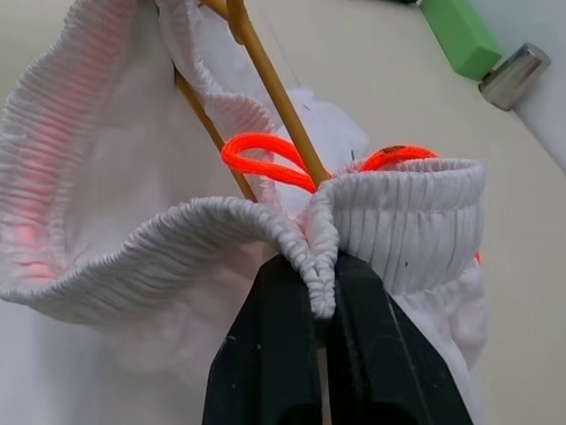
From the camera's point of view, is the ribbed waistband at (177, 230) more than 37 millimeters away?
yes

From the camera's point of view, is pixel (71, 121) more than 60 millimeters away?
yes

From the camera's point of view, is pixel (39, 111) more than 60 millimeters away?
yes

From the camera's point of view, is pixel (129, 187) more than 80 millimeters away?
yes

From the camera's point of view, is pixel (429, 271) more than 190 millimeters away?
no

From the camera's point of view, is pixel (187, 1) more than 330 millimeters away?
no

